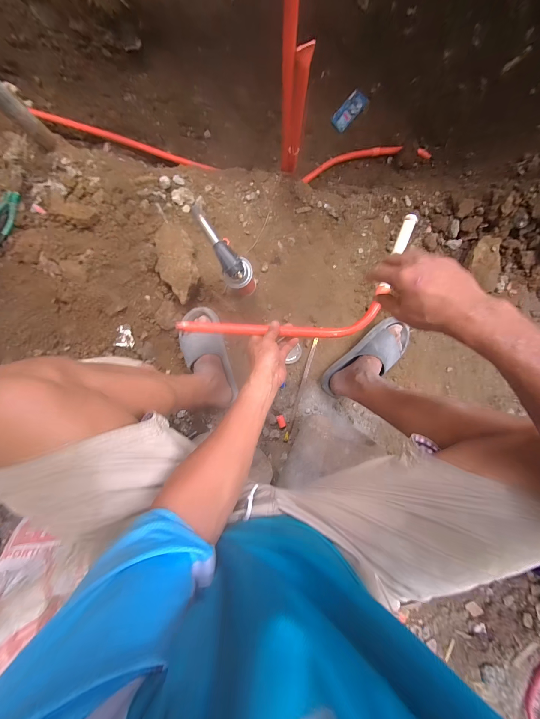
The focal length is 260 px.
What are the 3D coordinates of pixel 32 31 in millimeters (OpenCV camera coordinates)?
(-771, -1067, 859)

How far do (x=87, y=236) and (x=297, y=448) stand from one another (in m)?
0.724

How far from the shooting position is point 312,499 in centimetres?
44.4

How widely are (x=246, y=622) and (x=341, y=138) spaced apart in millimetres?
1246

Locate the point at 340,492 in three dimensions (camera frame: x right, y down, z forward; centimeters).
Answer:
(11.7, 22.1, 43.8)

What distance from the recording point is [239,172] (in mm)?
716

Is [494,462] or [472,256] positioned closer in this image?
[494,462]

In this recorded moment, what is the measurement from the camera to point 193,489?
0.323m

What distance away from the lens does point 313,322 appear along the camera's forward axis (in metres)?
0.734

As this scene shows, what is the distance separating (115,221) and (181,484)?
673 millimetres

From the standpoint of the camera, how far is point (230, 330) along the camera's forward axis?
0.541m

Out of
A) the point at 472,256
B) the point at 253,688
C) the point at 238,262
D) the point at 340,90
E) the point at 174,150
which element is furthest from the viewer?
the point at 174,150

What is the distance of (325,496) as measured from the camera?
0.441 m

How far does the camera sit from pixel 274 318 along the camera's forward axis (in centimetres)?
76.2

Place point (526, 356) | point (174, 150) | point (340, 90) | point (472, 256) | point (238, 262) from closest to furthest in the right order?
point (526, 356) → point (238, 262) → point (472, 256) → point (340, 90) → point (174, 150)

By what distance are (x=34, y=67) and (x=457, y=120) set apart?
4.707ft

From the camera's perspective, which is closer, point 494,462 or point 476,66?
point 494,462

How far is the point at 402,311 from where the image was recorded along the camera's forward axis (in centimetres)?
33.5

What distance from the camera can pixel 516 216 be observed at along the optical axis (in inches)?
28.62

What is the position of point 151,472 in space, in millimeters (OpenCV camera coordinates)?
(-157, 149, 349)

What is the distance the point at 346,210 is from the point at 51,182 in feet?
2.654

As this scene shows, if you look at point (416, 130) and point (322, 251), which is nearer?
point (322, 251)

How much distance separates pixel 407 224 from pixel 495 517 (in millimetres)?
496
